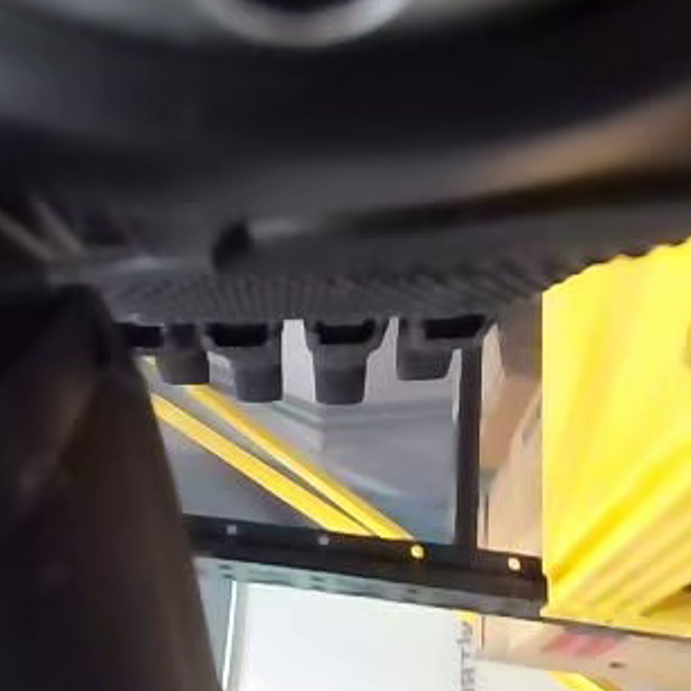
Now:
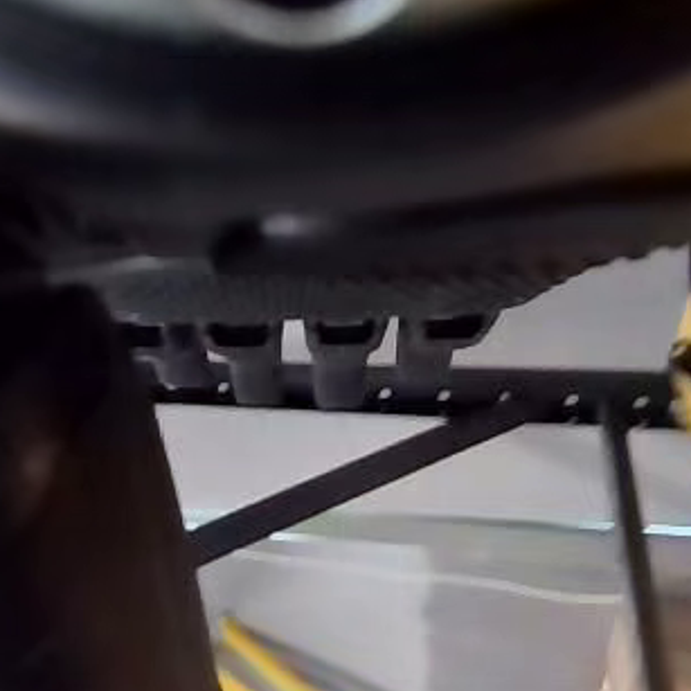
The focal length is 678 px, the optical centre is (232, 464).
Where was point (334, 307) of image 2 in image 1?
on the gripper
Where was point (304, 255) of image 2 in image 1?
on the gripper
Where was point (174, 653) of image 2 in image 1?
on the gripper
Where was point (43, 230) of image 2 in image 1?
on the gripper
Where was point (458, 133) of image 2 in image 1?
on the gripper
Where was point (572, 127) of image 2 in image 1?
on the gripper
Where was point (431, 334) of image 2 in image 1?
on the gripper
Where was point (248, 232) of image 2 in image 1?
on the gripper
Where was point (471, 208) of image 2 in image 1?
on the gripper
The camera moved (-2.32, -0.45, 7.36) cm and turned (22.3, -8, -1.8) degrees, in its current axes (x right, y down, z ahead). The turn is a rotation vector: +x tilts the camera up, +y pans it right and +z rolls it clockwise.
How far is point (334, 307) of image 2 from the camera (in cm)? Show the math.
Same point in image 1: it moves with the camera, so can't triangulate
Estimated depth ≈ 7.5 cm
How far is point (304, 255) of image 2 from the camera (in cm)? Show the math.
Same point in image 1: it moves with the camera, so can't triangulate
Estimated depth ≈ 6.5 cm
